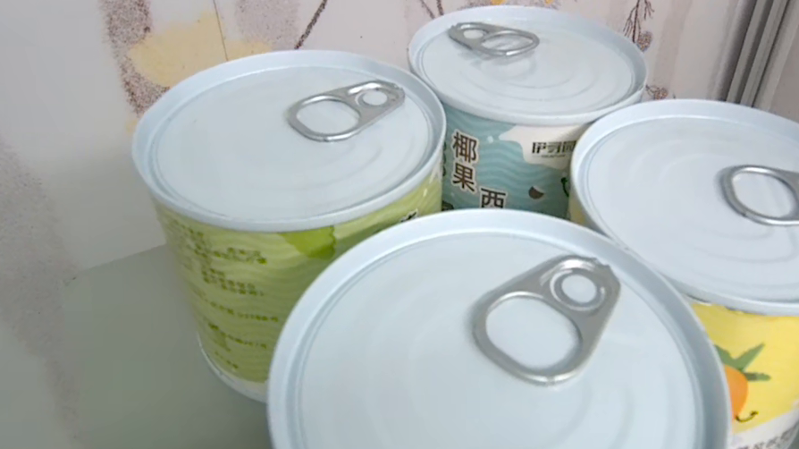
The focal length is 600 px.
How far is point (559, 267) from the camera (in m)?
0.116
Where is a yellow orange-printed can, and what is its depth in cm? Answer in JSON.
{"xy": [712, 185], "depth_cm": 14.5}
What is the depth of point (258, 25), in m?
0.420
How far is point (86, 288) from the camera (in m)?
0.190
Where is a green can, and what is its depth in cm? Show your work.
Location: (283, 152)
Edges: (182, 280), (382, 64)
Size in the image = √((382 - 182)² + (280 - 64)²) = 294 px
True size ≈ 7.9 cm
Distance = focal length · true size / size in the image = 600 · 7.9 / 294 = 16.1 cm
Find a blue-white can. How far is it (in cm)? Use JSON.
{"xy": [498, 390], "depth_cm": 9.7}
